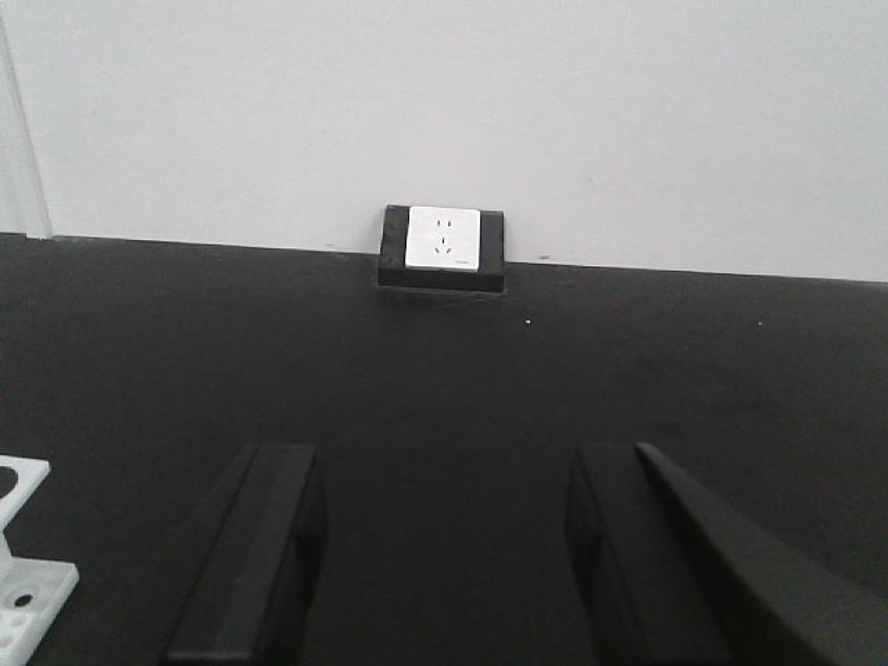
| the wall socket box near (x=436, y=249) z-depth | 80.1 cm. |
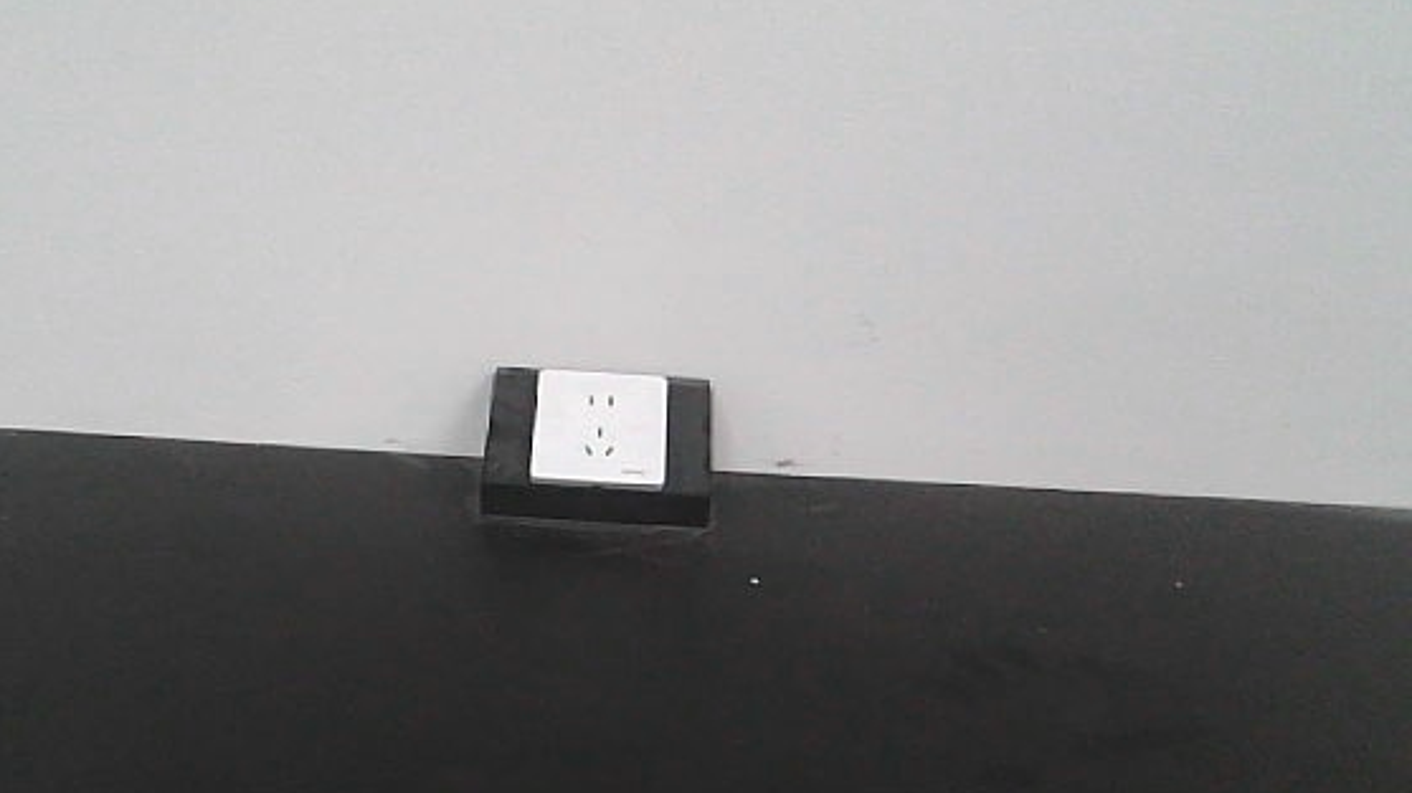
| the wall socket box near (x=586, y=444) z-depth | 80.2 cm. |
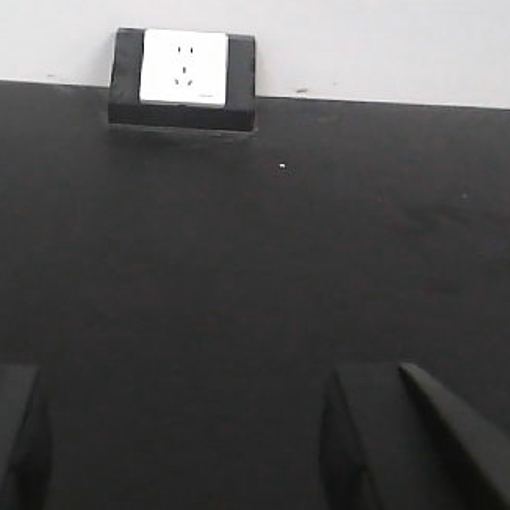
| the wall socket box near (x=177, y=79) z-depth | 77.3 cm. |
